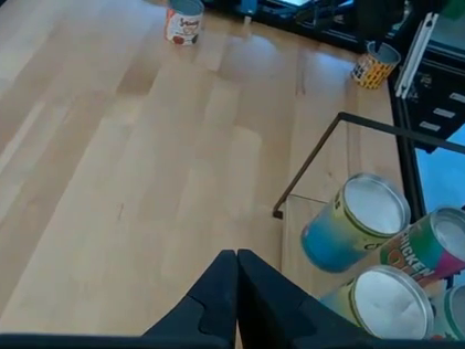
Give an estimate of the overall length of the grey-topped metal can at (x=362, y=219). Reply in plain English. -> close to 4.5 inches
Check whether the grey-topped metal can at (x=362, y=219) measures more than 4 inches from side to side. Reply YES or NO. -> NO
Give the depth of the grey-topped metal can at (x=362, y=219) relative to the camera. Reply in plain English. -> About 12.8 inches from the camera.
